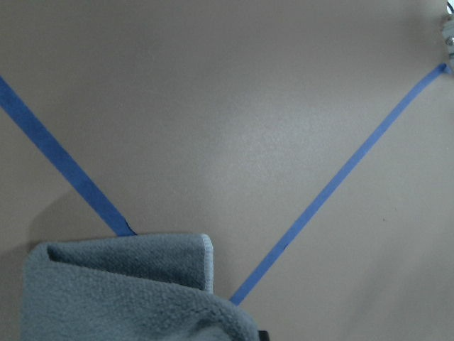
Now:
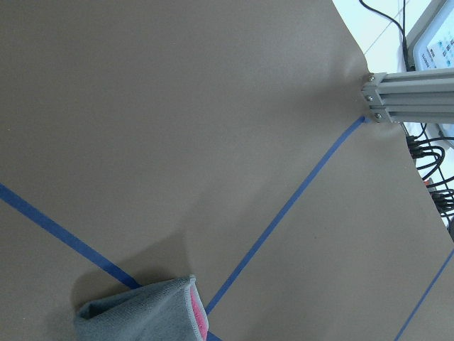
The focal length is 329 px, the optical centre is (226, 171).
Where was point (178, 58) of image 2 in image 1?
out of view
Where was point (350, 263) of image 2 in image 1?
[423, 270]
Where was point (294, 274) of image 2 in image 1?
[355, 270]
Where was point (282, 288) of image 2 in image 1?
[339, 288]
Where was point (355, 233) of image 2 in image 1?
[430, 226]
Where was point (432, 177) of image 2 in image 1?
out of view
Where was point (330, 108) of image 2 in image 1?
[406, 44]
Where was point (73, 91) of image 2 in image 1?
out of view
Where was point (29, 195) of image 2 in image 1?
out of view
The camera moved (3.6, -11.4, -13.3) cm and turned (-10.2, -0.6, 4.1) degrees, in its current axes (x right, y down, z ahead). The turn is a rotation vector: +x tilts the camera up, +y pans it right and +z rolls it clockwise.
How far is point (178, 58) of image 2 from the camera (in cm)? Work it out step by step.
In image 1: out of view, so can't triangulate
Estimated depth ≈ 32.9 cm
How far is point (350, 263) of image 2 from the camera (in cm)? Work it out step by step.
In image 1: (423, 270)
Lens distortion: small
Corrected for the turn = (423, 270) rotated by (10.2, 0.6, -4.1) degrees = (426, 195)
Disparity in x = 426 − 350 = 76 px
Pixels from centre = 426 − 226 = 200 px
Depth = (focal length × move right − pixels from centre × move ahead) ÷ disparity = (329 × 3.6 − 200 × (-13.3)) ÷ 76 = (1184.4 − (-2660)) ÷ 76 = 3844.4 ÷ 76 = 50.6 cm
